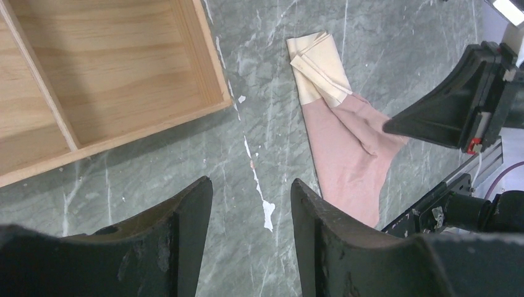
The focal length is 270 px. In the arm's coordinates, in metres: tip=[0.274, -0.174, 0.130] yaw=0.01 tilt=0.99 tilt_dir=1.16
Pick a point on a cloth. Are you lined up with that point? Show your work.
Cloth: pixel (353, 150)
Spot straight below the gripper: (187, 165)
Offset right in the image ≈ 0.227 m
Offset up in the image ≈ 0.014 m
Image right, in the arm's axes = (cos(yaw), sin(yaw)) = (cos(0.01), sin(0.01)) = (1.000, 0.010)
Image up, in the arm's axes = (-sin(yaw), cos(yaw)) = (-0.010, 1.000)
Move = offset right × image right + offset up × image up = 0.227 × (1.000, 0.010) + 0.014 × (-0.010, 1.000) = (0.227, 0.016) m
Goal = tip + move = (0.274, -0.174) + (0.227, 0.016) = (0.501, -0.158) m
Distance to move = √(0.227² + 0.016²) = 0.228 m
Lined up (within 0.02 m)? 0.228 ≥ 0.02, so no
